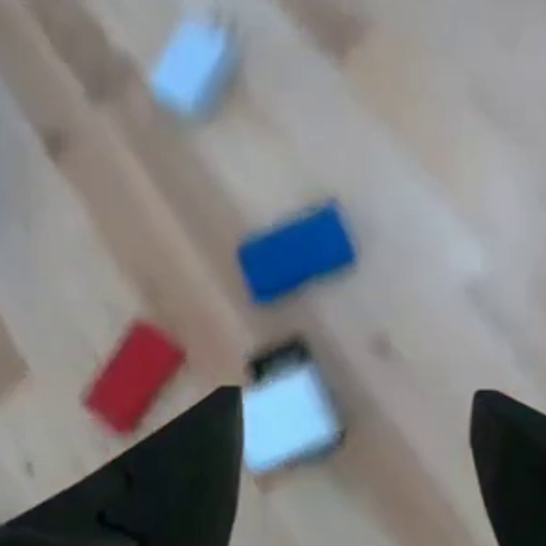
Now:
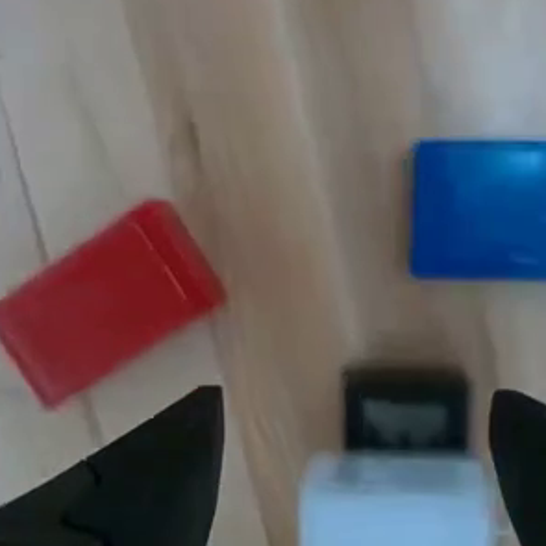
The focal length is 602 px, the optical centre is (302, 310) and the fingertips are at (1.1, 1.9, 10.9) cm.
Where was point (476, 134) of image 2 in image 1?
[264, 232]
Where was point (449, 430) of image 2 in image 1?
[300, 358]
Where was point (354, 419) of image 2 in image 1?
[259, 374]
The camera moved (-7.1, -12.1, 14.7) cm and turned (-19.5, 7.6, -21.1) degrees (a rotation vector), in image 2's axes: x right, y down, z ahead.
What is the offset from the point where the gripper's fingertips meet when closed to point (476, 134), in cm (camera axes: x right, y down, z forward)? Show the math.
Match in image 1: (264, 232)
Lens distortion: small
Corrected for the turn = (264, 232) rotated by (19.5, -7.6, 21.1) degrees = (251, -19)
Disparity in x = 251 - 476 = -225 px
Pixels from centre = 251 - 302 = -51 px
Depth = (focal length × move right - pixels from centre × move ahead) / disparity = (602 × (-7.1) - (-51) × 14.7) / (-225) = (-4274.2 - (-749.7)) / (-225) = -3524.5 / (-225) = 15.7 cm
Right of the camera = (x - centre x) × depth / focal length = (476 - 302) × 15.7 / 602 = 4.5 cm
Down from the camera = (y - centre y) × depth / focal length = (134 - 310) × 15.7 / 602 = -4.6 cm
Offset = (right, down, depth) - fingertips = (4.5, -4.6, 15.7) - (1.1, 1.9, 10.9) = (3.4, -6.5, 4.8) cm
Would closing now pinch that exact spot? no
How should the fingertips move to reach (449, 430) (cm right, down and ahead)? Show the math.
Match in image 1: (300, 358)
Lens distortion: small
Corrected for the turn = (300, 358) rotated by (19.5, -7.6, 21.1) degrees = (240, 134)
Disparity in y = 134 - 430 = -296 px
Pixels from centre = 134 - 310 = -176 px
Depth = (focal length × move down - pixels from centre × move ahead) / disparity = (602 × (-12.1) - (-176) × 14.7) / (-296) = (-7284.2 - (-2587.2)) / (-296) = -4697 / (-296) = 15.9 cm
Right of the camera = (x - centre x) × depth / focal length = (449 - 302) × 15.9 / 602 = 3.9 cm
Down from the camera = (y - centre y) × depth / focal length = (430 - 310) × 15.9 / 602 = 3.2 cm
Offset = (right, down, depth) - fingertips = (3.9, 3.2, 15.9) - (1.1, 1.9, 10.9) = (2.8, 1.3, 5.0) cm
Would closing now pinch that exact spot? no
